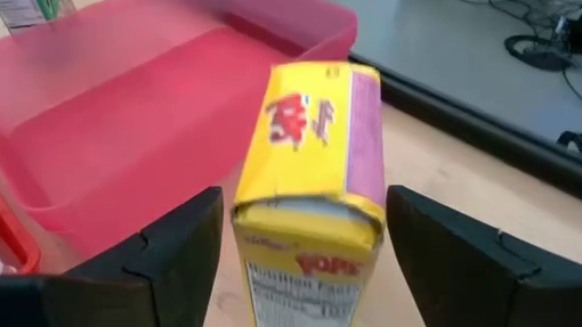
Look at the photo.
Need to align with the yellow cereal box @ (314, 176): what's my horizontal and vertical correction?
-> Right: 0.1 centimeters, then up: 1.3 centimeters.
